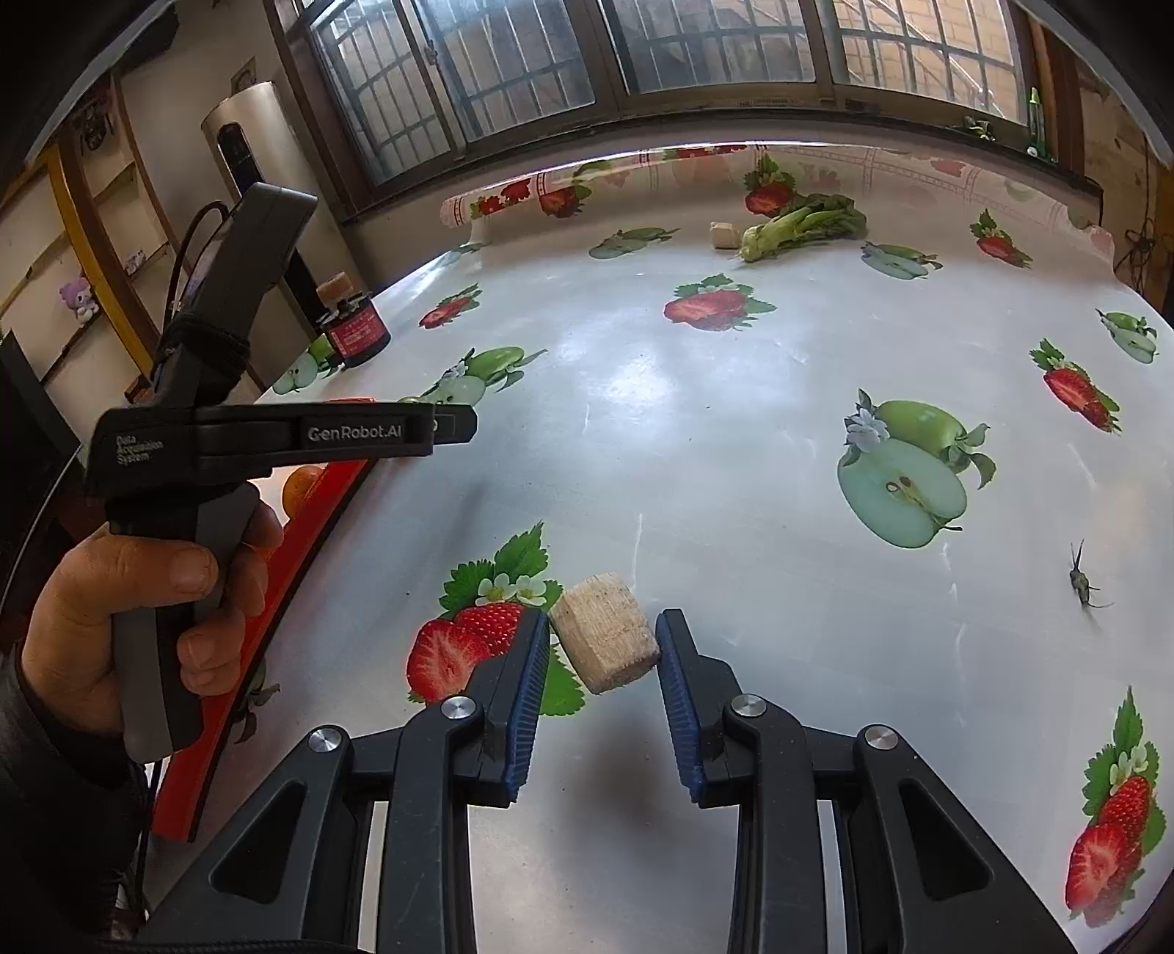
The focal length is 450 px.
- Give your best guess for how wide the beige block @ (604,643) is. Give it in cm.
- 2.2 centimeters.
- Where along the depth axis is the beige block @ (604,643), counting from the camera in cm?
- 10.6 centimeters.
